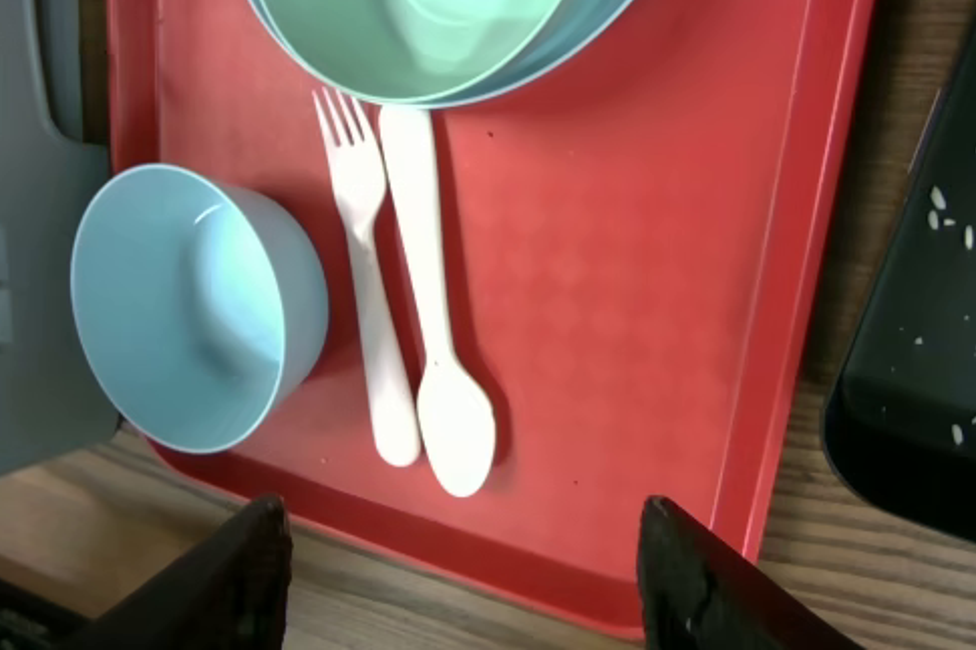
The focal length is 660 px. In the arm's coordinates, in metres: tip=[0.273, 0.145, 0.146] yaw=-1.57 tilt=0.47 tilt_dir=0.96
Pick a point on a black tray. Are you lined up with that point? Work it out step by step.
Black tray: pixel (958, 298)
Spot straight below the gripper: (627, 319)
Error right in the image: about 0.097 m
Error up in the image: about 0.016 m
Image right, in the arm's axes = (cos(yaw), sin(yaw)) = (cos(-1.57), sin(-1.57)) = (0.001, -1.000)
Image up, in the arm's axes = (-sin(yaw), cos(yaw)) = (1.000, 0.001)
Move = error right * image right + error up * image up = 0.097 * (0.001, -1.000) + 0.016 * (1.000, 0.001) = (0.016, -0.097) m
Target = tip + move = (0.273, 0.145) + (0.016, -0.097) = (0.289, 0.048) m
Distance to move = sqrt(0.016^2 + (-0.097)^2) = 0.098 m
Lined up (within 0.02 m)? 0.098 >= 0.02, so no
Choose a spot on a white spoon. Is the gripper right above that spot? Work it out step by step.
White spoon: pixel (453, 405)
Spot straight below the gripper: (627, 319)
Error right in the image: about -0.065 m
Error up in the image: about -0.039 m
Image right, in the arm's axes = (cos(yaw), sin(yaw)) = (cos(-1.57), sin(-1.57)) = (0.001, -1.000)
Image up, in the arm's axes = (-sin(yaw), cos(yaw)) = (1.000, 0.001)
Move = error right * image right + error up * image up = -0.065 * (0.001, -1.000) + (-0.039) * (1.000, 0.001) = (-0.039, 0.065) m
Target = tip + move = (0.273, 0.145) + (-0.039, 0.065) = (0.234, 0.210) m
Distance to move = sqrt((-0.039)^2 + 0.065^2) = 0.076 m
Lined up (within 0.02 m)? 0.076 >= 0.02, so no
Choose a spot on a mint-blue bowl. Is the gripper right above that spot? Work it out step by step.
Mint-blue bowl: pixel (198, 278)
Spot straight below the gripper: (627, 319)
Error right in the image: about -0.205 m
Error up in the image: about 0.001 m
Image right, in the arm's axes = (cos(yaw), sin(yaw)) = (cos(-1.57), sin(-1.57)) = (0.001, -1.000)
Image up, in the arm's axes = (-sin(yaw), cos(yaw)) = (1.000, 0.001)
Move = error right * image right + error up * image up = -0.205 * (0.001, -1.000) + 0.001 * (1.000, 0.001) = (0.001, 0.205) m
Target = tip + move = (0.273, 0.145) + (0.001, 0.205) = (0.274, 0.350) m
Distance to move = sqrt(0.001^2 + 0.205^2) = 0.205 m
Lined up (within 0.02 m)? 0.205 >= 0.02, so no
